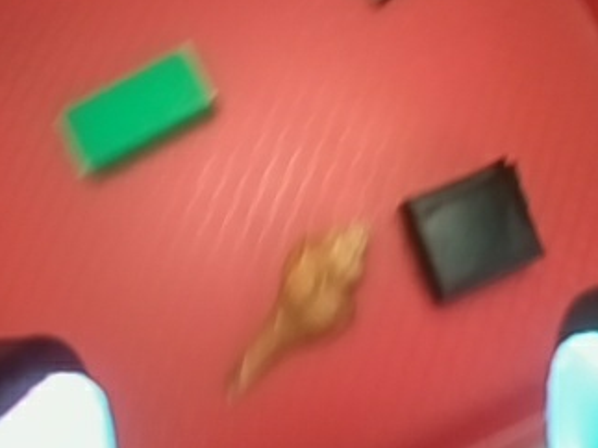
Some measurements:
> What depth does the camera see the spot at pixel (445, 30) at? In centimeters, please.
Roughly 27.1 cm.
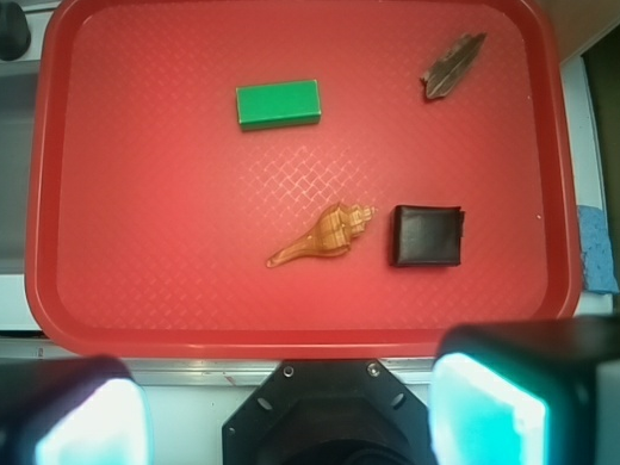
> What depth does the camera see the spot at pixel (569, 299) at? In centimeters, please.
Roughly 29.0 cm.
